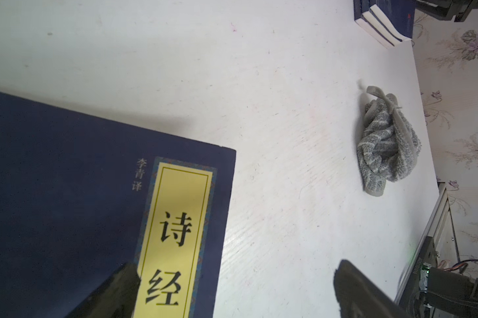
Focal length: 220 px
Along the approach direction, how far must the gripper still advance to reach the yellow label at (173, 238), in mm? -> around 25 millimetres
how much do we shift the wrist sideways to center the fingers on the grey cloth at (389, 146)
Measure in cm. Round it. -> 20 centimetres right
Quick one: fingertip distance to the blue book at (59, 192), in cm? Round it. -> around 9 centimetres
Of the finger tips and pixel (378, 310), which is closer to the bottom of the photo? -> pixel (378, 310)
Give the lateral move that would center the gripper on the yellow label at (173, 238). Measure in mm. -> 36 millimetres left
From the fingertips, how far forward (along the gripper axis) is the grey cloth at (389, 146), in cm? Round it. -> around 20 centimetres
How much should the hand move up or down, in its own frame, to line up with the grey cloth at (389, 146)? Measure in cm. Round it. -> 5 centimetres down
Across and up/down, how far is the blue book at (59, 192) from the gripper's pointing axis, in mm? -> 84 millimetres left and 24 millimetres up
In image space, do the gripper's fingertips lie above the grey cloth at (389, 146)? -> no
